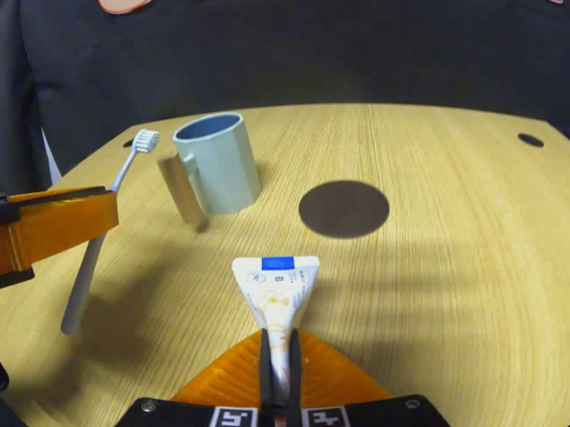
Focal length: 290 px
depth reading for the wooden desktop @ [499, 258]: 197 mm.
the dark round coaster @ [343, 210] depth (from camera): 281 mm.
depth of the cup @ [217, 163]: 261 mm.
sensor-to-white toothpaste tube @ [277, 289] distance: 149 mm.
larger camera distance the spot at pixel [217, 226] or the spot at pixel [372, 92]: The spot at pixel [372, 92].
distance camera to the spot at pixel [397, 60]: 419 mm.
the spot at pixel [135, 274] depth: 251 mm.
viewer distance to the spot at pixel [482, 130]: 383 mm.
